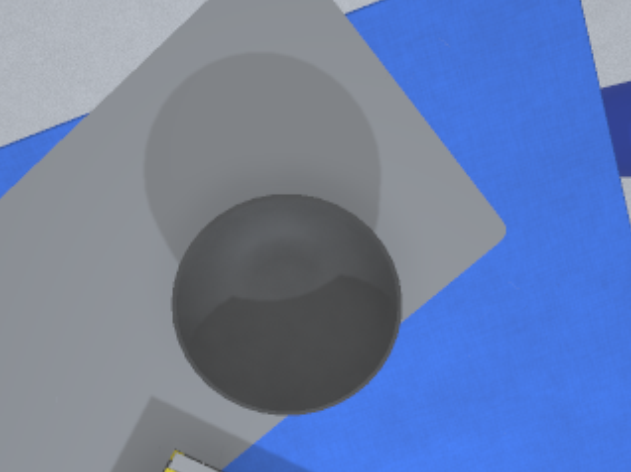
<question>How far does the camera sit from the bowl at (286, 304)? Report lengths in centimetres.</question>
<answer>About 37.1cm.</answer>
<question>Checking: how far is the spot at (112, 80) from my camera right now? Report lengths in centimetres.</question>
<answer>About 123.4cm.</answer>
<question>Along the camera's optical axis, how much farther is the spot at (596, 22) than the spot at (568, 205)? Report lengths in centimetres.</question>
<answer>About 88.3cm.</answer>
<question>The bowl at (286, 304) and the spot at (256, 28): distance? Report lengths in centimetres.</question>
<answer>About 18.5cm.</answer>
